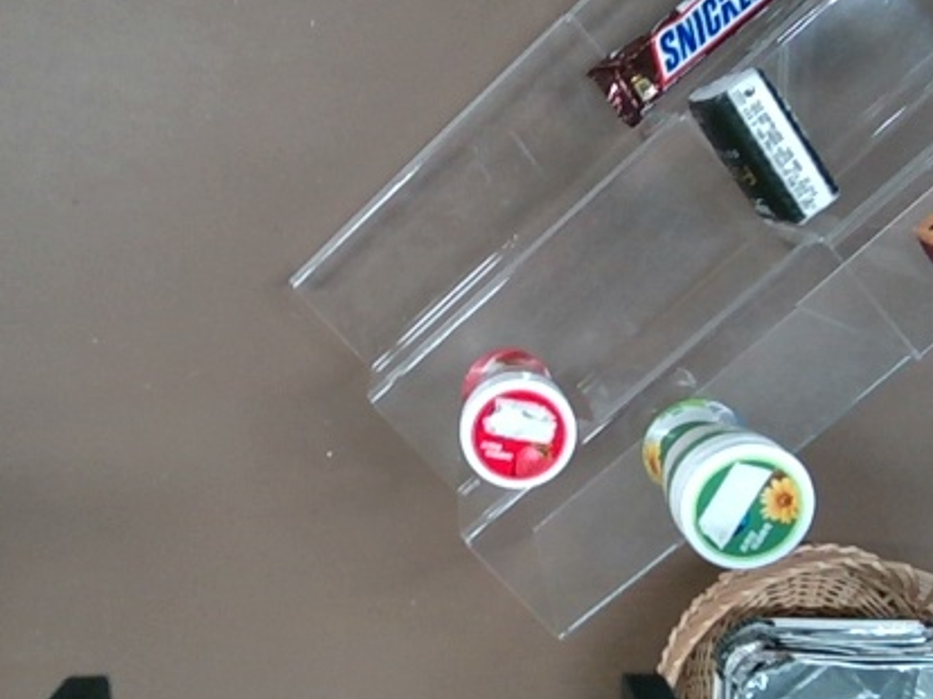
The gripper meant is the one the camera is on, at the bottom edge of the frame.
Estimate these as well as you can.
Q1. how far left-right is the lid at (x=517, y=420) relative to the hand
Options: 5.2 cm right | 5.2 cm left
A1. 5.2 cm right

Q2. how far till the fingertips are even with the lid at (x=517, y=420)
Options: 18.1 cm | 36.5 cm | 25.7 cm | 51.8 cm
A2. 25.7 cm

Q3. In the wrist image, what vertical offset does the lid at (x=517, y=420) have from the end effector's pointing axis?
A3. 0.3 cm up

